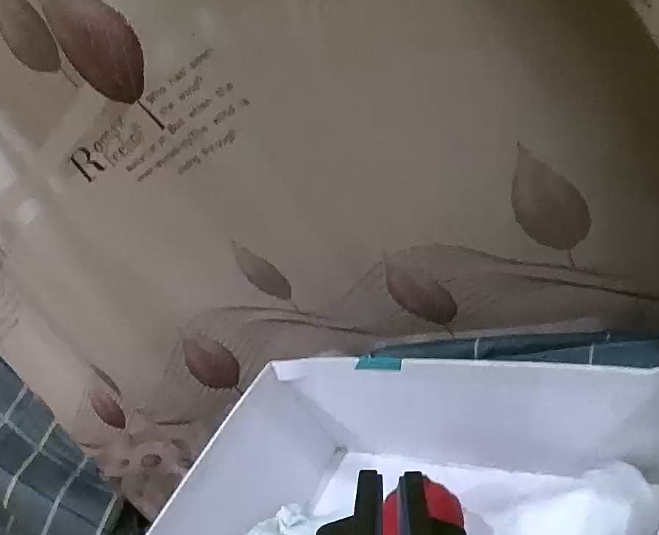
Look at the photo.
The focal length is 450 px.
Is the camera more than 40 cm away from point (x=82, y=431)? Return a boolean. true
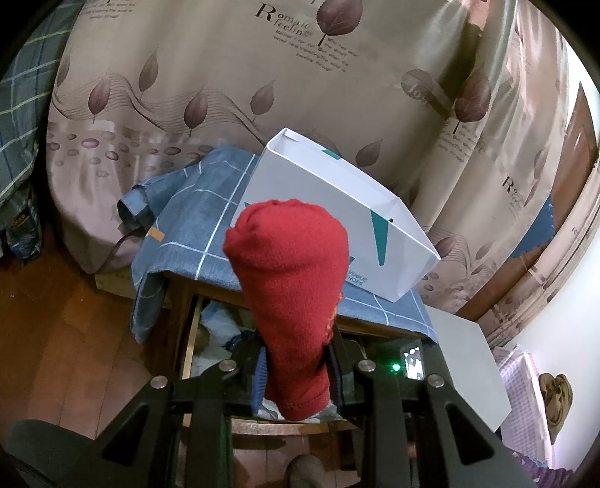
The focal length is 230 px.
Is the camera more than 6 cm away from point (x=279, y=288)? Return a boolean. true
